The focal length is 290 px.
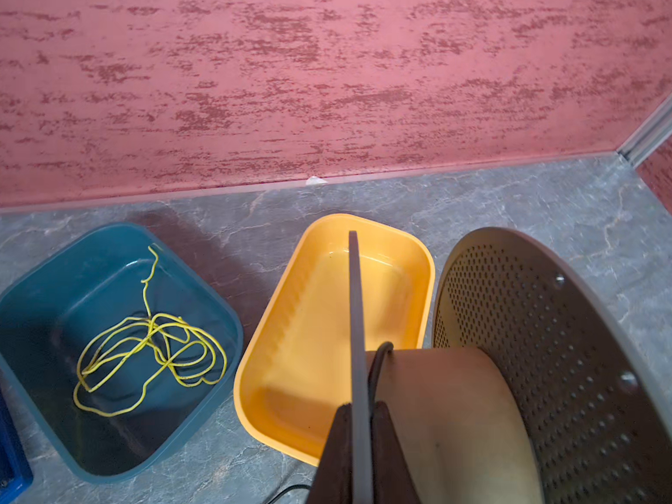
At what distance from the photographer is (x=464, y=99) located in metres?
0.42

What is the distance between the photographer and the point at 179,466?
1.013 feet

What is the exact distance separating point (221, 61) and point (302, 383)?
14.04 inches

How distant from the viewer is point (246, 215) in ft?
1.51

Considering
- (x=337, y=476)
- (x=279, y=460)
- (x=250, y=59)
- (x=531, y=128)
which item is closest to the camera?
(x=337, y=476)

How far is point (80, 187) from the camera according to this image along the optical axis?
1.594ft

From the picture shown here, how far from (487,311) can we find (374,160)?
41.3 centimetres

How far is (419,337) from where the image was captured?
0.30m

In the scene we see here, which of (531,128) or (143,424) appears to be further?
(531,128)

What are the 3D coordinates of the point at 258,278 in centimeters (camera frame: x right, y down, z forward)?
(-10.2, 3.3, 40.9)

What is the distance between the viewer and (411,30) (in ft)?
1.10

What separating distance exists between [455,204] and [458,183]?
4.5 cm

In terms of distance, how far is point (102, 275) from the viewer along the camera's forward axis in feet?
1.30

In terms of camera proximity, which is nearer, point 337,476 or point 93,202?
point 337,476

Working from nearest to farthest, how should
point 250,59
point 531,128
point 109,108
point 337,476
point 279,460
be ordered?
point 337,476 → point 279,460 → point 250,59 → point 109,108 → point 531,128

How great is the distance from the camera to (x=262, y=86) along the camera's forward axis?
14.88 inches

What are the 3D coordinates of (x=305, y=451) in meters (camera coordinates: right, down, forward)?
(-0.025, 0.165, 0.263)

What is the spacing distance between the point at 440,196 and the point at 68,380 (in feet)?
1.71

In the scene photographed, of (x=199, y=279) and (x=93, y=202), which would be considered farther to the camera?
(x=93, y=202)

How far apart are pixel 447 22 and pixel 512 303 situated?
14.04 inches

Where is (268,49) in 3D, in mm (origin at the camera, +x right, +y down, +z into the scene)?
(-75, -216, 343)

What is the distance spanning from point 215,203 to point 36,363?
257mm

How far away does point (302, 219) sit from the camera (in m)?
0.46
